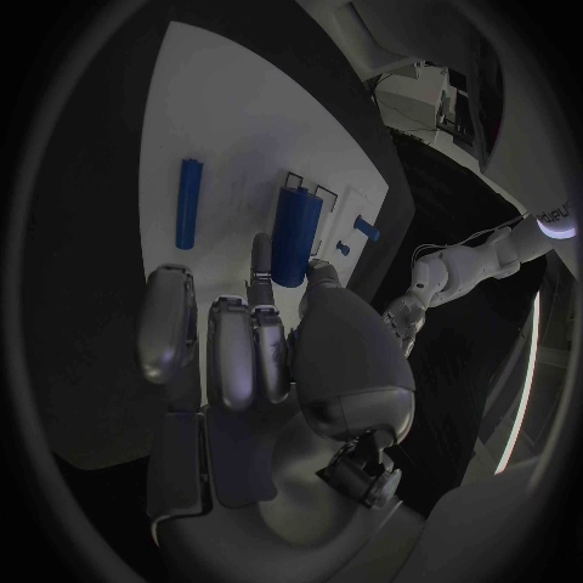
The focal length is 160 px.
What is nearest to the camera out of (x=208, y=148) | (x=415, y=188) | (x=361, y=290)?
(x=208, y=148)

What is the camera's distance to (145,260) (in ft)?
0.331

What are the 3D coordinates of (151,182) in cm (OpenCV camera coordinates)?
(-9.4, -6.0, 8.0)

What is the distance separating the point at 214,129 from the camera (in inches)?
3.52

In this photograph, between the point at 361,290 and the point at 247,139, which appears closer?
the point at 247,139

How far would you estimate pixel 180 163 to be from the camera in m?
0.087

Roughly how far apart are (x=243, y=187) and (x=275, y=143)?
4.3cm

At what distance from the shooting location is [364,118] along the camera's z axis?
0.537ft

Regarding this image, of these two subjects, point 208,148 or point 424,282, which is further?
point 424,282

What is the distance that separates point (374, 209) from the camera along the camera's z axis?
0.293 meters

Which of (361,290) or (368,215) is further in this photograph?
(361,290)

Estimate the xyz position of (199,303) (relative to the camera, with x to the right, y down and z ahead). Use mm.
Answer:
(-90, 10, 155)

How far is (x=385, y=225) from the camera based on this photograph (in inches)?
15.13

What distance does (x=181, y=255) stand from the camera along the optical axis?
121 mm

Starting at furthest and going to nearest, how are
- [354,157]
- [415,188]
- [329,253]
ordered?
[415,188]
[329,253]
[354,157]

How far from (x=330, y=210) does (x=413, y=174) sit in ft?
4.478

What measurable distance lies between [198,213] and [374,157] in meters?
0.273

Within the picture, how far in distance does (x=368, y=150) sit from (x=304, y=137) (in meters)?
0.136

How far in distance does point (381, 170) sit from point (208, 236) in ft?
1.019

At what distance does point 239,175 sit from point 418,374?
98.6cm

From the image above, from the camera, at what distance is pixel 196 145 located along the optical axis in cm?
8.8

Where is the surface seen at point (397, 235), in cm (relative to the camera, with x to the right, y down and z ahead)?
(40.9, -16.7, 51.4)

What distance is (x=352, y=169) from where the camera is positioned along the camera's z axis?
19.9cm
